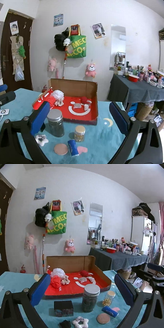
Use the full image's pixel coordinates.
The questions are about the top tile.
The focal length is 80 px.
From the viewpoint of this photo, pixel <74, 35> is 110.8 cm away.
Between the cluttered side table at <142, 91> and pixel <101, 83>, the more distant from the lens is pixel <101, 83>.
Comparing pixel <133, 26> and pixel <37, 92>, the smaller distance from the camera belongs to pixel <37, 92>.
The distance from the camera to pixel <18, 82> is 119.8 cm.
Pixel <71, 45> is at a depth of 111.0 cm.
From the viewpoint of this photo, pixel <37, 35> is 127.3 cm away.
